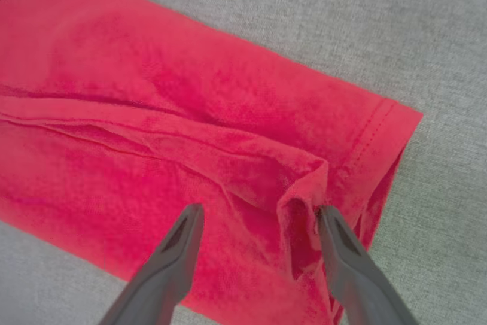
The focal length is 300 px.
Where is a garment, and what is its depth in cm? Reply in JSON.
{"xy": [93, 115], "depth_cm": 14.9}
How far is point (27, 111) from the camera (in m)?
0.158
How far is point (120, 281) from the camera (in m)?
0.168
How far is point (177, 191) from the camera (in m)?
0.147
